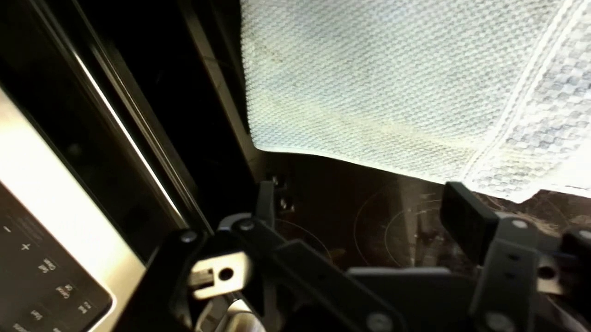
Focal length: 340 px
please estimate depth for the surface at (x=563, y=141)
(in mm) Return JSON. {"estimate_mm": 272}
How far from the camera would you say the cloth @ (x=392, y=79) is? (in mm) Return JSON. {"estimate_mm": 290}
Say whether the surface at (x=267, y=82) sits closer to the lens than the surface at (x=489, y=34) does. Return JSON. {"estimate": false}
